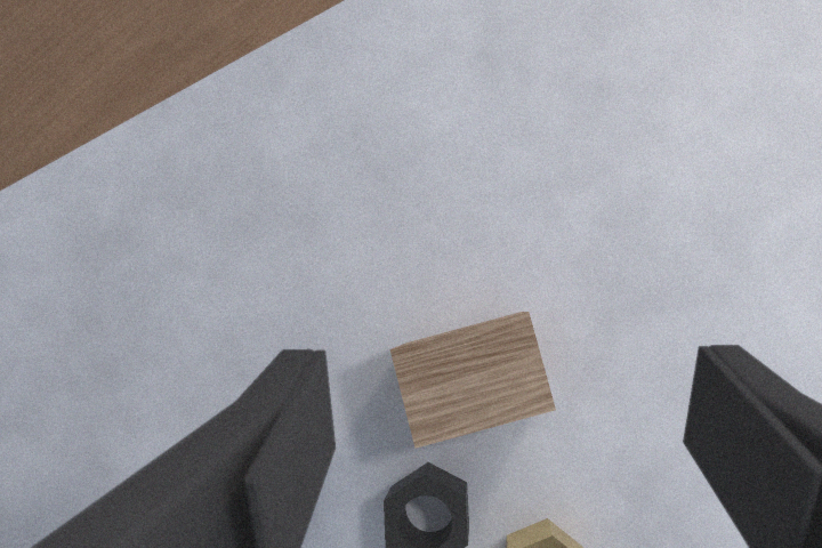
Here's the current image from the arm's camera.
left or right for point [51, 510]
Left.
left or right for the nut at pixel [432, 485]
Left.
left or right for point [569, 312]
Right.
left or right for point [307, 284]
Left.
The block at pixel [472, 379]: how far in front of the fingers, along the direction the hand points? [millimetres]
Roughly 104 mm.
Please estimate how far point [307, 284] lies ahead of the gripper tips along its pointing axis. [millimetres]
Roughly 165 mm.
